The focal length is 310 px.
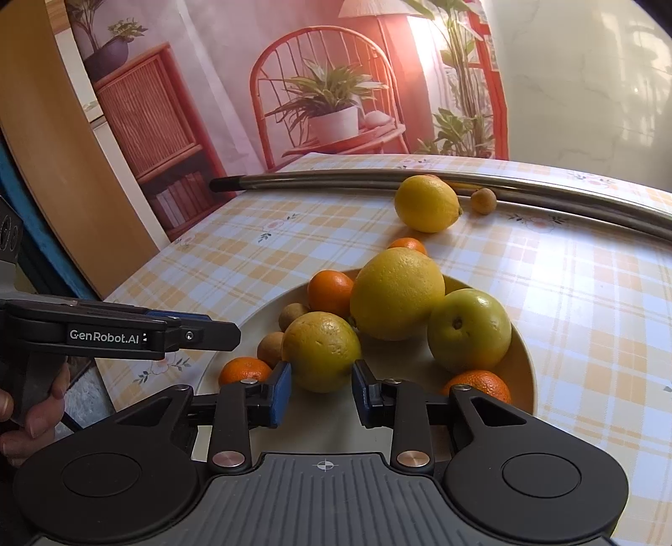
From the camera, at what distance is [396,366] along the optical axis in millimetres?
185

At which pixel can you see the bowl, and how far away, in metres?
(522, 368), 0.132 metres

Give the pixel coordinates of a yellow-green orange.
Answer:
(321, 351)

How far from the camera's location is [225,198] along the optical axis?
74.3cm

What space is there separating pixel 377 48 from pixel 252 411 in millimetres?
920

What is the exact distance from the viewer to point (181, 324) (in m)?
0.159

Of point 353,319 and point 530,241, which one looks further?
point 530,241

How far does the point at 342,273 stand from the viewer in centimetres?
22.0

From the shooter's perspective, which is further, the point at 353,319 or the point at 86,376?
the point at 86,376

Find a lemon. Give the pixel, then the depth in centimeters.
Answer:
[426,203], 25.9 centimeters

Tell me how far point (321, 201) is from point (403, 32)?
2.292ft

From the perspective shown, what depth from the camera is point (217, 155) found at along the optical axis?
2.235 feet

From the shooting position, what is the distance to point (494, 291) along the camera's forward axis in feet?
0.686

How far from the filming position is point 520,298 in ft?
0.640

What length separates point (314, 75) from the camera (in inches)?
25.74

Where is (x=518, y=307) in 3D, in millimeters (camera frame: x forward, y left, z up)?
(190, -139, -9)

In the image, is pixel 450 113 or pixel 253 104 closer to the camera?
pixel 253 104

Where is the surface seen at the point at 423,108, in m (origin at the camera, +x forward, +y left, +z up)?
(0.796, -0.311, 0.564)

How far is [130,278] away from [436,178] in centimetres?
46.0

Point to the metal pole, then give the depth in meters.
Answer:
(545,196), 0.246 meters

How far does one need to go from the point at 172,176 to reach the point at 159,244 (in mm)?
561
